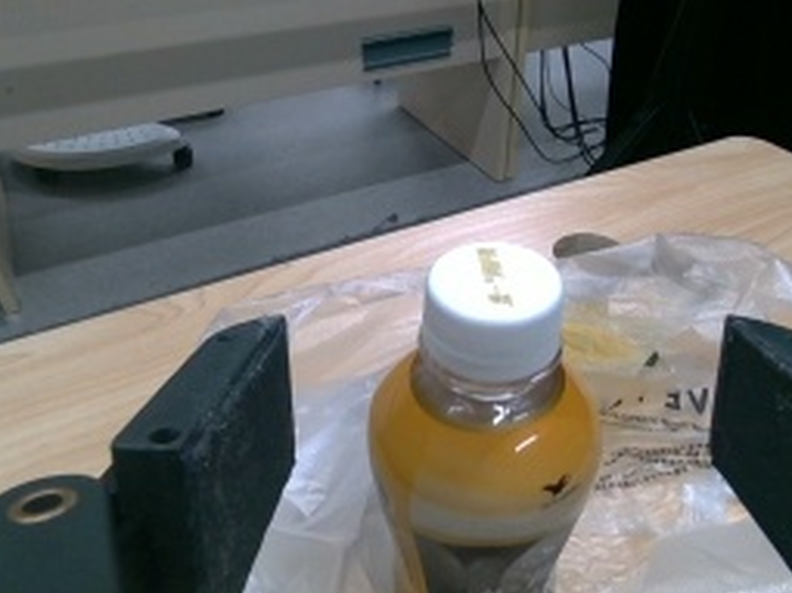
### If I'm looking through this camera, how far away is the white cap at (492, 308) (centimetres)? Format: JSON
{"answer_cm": 13.5}

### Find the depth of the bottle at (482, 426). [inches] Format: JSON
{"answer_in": 5.8}

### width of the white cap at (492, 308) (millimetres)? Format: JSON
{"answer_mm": 28}

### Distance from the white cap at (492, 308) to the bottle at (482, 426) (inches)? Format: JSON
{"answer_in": 1.1}

